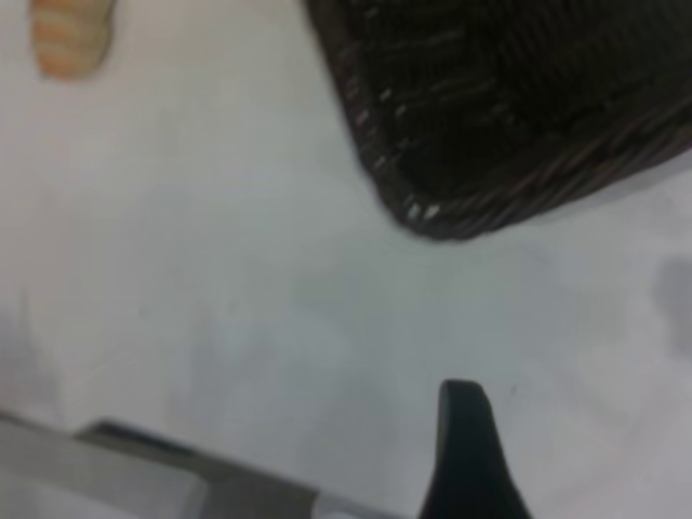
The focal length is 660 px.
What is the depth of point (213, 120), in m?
0.41
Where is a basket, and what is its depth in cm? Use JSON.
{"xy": [522, 72], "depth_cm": 29.1}
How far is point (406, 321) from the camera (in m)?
0.35
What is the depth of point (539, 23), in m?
0.29
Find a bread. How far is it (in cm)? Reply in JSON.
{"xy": [72, 29], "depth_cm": 43.9}
